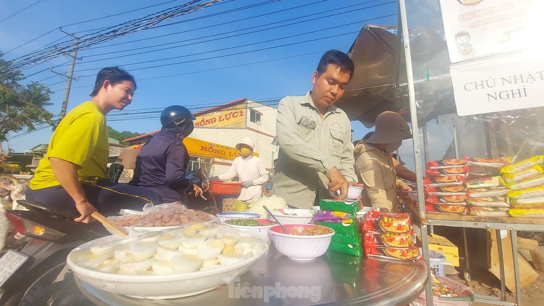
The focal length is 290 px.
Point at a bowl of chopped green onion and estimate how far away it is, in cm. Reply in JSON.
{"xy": [253, 226], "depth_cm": 98.3}
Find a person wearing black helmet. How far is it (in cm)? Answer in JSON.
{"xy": [167, 156], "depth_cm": 194.2}
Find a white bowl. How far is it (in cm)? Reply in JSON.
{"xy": [161, 280], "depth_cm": 57.4}
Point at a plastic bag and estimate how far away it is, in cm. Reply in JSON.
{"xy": [162, 216], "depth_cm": 104.5}
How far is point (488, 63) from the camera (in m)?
1.19
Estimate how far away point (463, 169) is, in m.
1.30
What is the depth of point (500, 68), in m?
1.17
